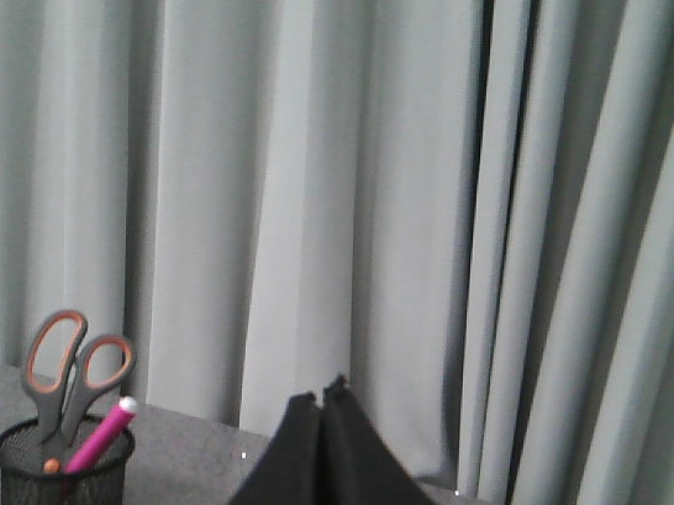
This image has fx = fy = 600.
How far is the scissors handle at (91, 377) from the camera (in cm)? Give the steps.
Real size ≈ 7.0 cm
Edge pixels: (65, 410), (125, 337)
Size in pixels = √((125 − 65)² + (410 − 337)²) = 94 px
Distance from the camera = focal length × real size ÷ size in pixels = 600 × 7.0 ÷ 94 = 44.7 cm
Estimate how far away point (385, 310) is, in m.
0.657
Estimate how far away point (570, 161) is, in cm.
58.2
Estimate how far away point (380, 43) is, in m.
0.617
